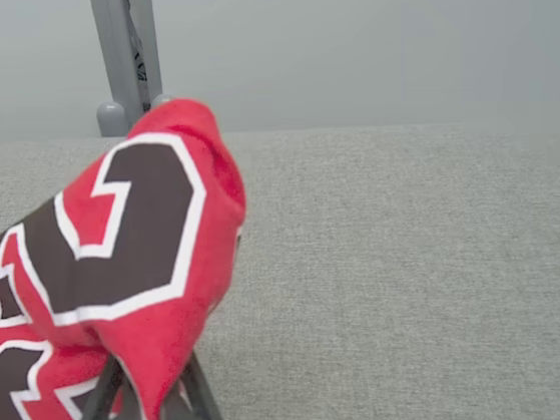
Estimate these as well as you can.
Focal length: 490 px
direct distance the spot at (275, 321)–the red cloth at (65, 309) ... 17.1 centimetres
